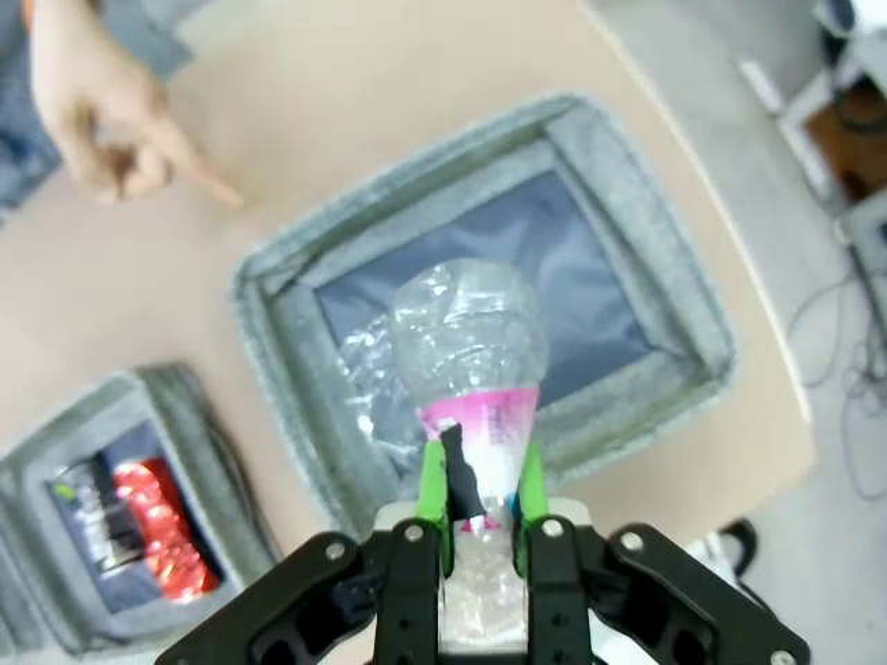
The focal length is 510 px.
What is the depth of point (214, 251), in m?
0.400
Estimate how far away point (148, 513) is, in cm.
35.1
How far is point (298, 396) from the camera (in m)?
0.344
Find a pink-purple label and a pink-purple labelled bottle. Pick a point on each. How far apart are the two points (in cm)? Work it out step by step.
Pink-purple label: at (494, 419), depth ≈ 13.0 cm
Pink-purple labelled bottle: at (466, 324), depth ≈ 13.9 cm
Offset across the image ≈ 2.6 cm
Depth offset = 13.9 - 13.0 = 0.9 cm
Straight-line distance = sqrt(offset across the image^2 + depth offset^2) = sqrt(2.6^2 + 0.9^2) = 2.8 cm
